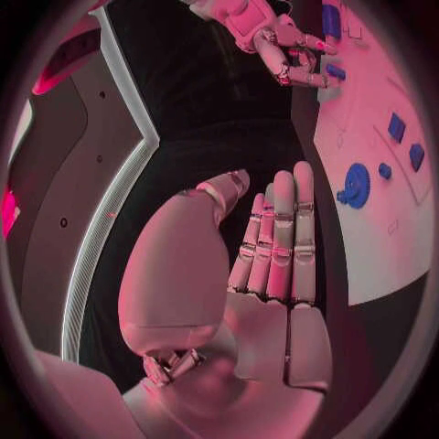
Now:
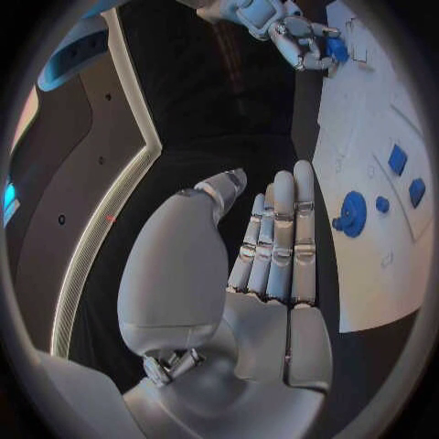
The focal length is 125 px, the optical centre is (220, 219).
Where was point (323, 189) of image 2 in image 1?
[325, 166]
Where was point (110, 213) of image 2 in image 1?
[112, 209]
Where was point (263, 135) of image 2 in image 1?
[262, 119]
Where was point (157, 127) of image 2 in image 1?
[154, 120]
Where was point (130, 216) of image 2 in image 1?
[131, 211]
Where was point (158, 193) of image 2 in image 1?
[159, 185]
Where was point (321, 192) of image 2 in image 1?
[323, 168]
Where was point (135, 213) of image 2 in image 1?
[137, 207]
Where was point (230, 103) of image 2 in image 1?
[228, 89]
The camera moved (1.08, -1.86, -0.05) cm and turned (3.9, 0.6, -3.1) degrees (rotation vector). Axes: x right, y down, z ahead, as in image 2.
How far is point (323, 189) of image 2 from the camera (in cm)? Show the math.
Same point in image 1: (325, 166)
Lens distortion: too large to triangulate
Depth ≈ 26.3 cm
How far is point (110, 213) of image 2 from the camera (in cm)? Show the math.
Same point in image 1: (112, 209)
Lens distortion: too large to triangulate
Depth ≈ 131.3 cm
